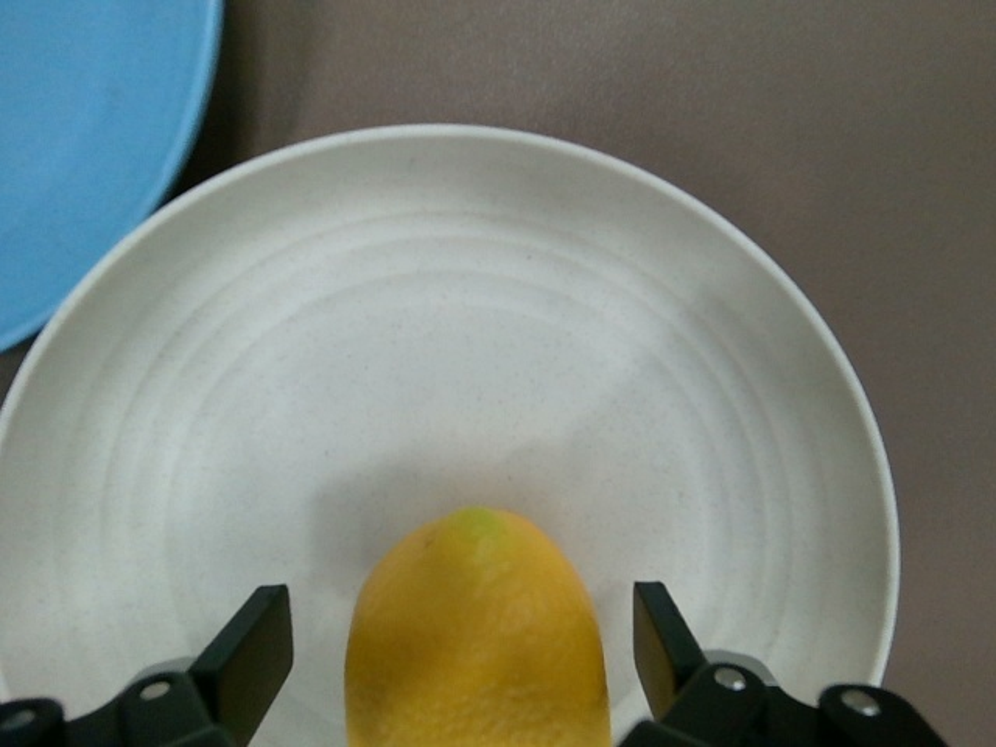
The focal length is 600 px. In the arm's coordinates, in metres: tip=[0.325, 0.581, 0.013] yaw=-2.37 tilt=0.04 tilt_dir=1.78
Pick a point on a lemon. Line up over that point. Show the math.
Lemon: at (475, 638)
Spot straight below the gripper: (462, 595)
Gap right in the picture ≈ 0.006 m
Gap up in the picture ≈ 0.012 m (as if seen from straight overhead; perspective puts the point's pixel below the landing spot)
Picture right, in the arm's axes = (cos(yaw), sin(yaw)) = (cos(-2.37), sin(-2.37)) = (-0.717, -0.697)
Picture up, in the arm's axes = (-sin(yaw), cos(yaw)) = (0.697, -0.717)
Move = gap right × picture right + gap up × picture up = 0.006 × (-0.717, -0.697) + 0.012 × (0.697, -0.717) = (0.004, -0.013) m
Goal = tip + move = (0.325, 0.581) + (0.004, -0.013) = (0.329, 0.568) m
Distance to move = √(0.004² + (-0.013)²) = 0.014 m
Already lined up (within 0.02 m)? 0.014 < 0.02, so yes
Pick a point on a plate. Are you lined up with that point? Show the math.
Plate: at (467, 312)
Spot straight below the gripper: (462, 595)
Gap right in the picture ≈ 0.003 m
Gap up in the picture ≈ 0.076 m
Picture right, in the arm's axes = (cos(yaw), sin(yaw)) = (cos(-2.37), sin(-2.37)) = (-0.717, -0.697)
Picture up, in the arm's axes = (-sin(yaw), cos(yaw)) = (0.697, -0.717)
Move = gap right × picture right + gap up × picture up = 0.003 × (-0.717, -0.697) + 0.076 × (0.697, -0.717) = (0.051, -0.057) m
Goal = tip + move = (0.325, 0.581) + (0.051, -0.057) = (0.376, 0.524) m
Distance to move = √(0.051² + (-0.057)²) = 0.076 m
Lined up (within 0.02 m)? 0.076 ≥ 0.02, so no
